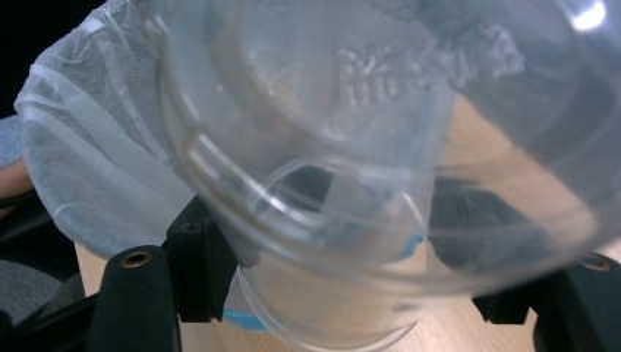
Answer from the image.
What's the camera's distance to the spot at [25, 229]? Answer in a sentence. The camera is separated from the spot at [25, 229] by 41.7 cm.
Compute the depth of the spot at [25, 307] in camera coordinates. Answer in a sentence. In this image, the depth of the spot at [25, 307] is roughly 102.3 cm.
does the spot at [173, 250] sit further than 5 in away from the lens Nope
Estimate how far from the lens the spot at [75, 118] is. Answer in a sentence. Measured from the camera, the spot at [75, 118] is 19.4 cm away.
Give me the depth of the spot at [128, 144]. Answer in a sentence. The z-distance from the camera to the spot at [128, 144] is 23.5 cm.
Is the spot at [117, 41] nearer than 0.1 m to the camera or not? Nope
